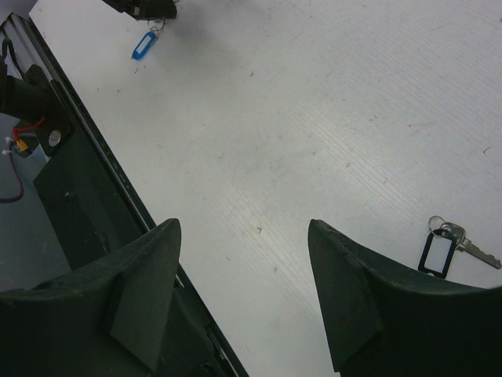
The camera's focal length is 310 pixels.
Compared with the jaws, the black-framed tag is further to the right in the image.
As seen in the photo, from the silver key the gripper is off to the left.
